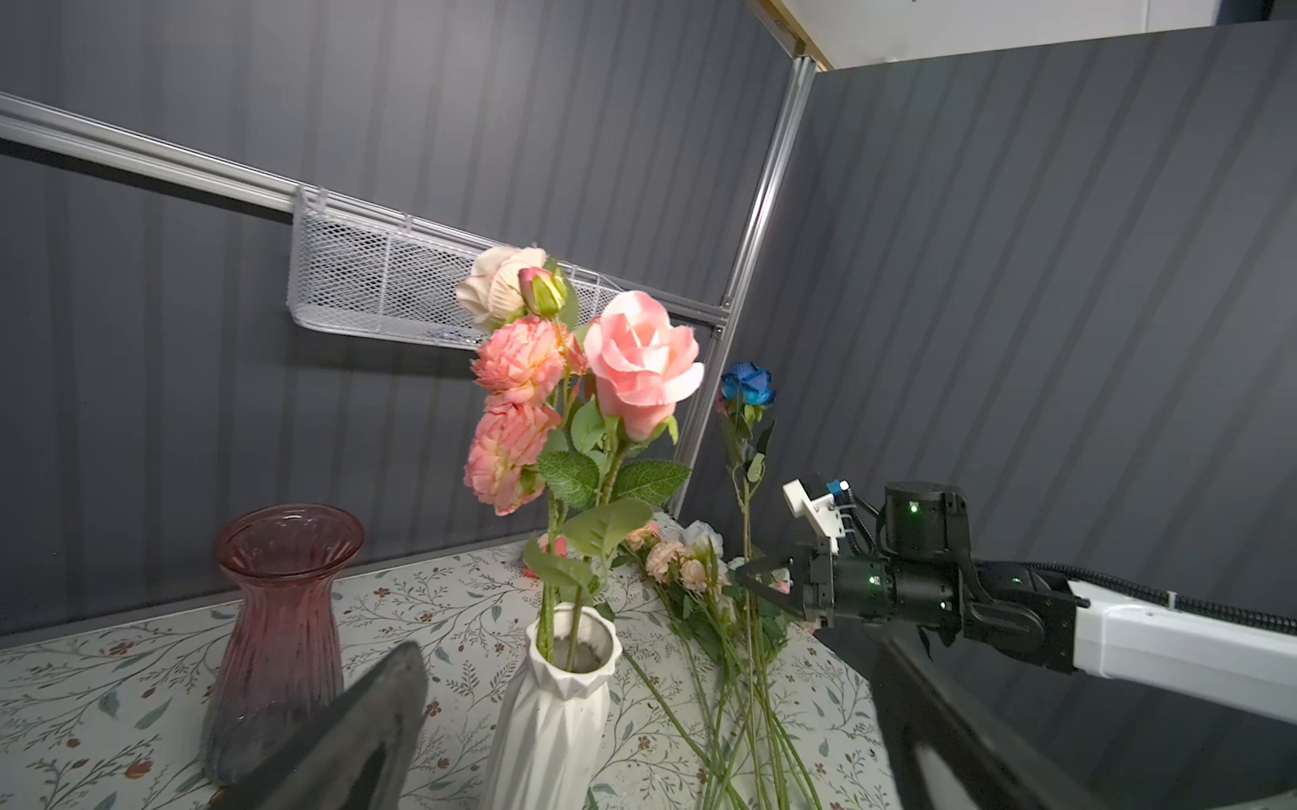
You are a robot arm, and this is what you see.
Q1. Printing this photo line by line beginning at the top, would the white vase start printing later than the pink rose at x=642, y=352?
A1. yes

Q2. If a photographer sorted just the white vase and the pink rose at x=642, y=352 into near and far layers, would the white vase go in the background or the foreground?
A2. the background

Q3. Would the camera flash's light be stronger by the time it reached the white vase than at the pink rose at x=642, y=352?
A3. no

